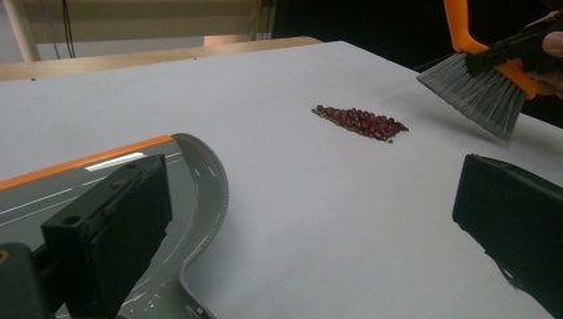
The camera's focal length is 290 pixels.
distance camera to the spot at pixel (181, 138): 255 mm
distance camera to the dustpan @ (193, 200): 216 mm
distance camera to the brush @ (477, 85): 363 mm
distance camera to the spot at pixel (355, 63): 571 mm
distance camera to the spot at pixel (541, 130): 453 mm
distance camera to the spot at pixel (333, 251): 200 mm
